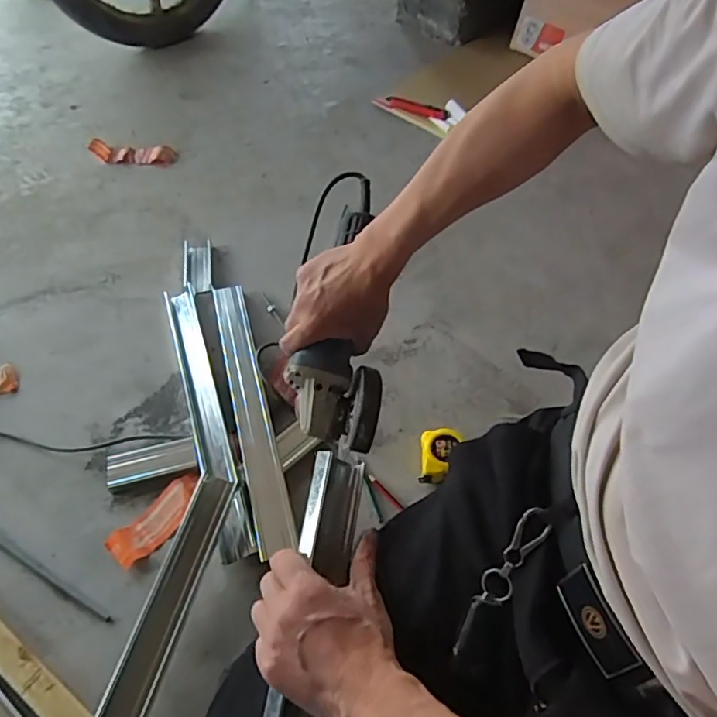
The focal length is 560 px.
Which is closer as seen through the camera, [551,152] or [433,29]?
[551,152]

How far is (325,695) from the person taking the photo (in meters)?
0.411

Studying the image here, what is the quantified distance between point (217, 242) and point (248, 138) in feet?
1.105

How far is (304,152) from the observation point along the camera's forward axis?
1.193m

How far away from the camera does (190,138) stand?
4.044ft

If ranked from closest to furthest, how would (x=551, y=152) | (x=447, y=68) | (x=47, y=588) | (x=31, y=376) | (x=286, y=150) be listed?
1. (x=551, y=152)
2. (x=47, y=588)
3. (x=31, y=376)
4. (x=286, y=150)
5. (x=447, y=68)

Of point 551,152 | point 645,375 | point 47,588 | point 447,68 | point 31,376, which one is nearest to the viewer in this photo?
point 645,375

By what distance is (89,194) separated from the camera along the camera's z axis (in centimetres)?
111.8

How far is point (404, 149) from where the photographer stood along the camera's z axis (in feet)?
3.964

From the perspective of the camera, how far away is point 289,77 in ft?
4.540

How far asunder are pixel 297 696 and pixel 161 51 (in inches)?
61.02

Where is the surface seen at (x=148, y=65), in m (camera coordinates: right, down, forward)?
(-0.540, -0.752, 1.434)

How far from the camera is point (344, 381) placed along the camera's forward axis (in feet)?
1.894

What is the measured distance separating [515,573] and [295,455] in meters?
0.407

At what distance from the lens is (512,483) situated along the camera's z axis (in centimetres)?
44.3

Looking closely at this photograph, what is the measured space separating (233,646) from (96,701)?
150 mm

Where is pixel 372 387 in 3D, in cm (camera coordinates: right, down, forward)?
(1.4, 3.0, 56.8)

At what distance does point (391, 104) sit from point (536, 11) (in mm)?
472

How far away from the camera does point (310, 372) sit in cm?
57.0

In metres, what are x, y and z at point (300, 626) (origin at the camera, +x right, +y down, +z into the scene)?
(-0.044, 0.204, 0.425)

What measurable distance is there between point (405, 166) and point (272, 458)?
72.0 cm

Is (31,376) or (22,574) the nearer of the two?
(22,574)

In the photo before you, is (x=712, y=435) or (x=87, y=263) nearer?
(x=712, y=435)
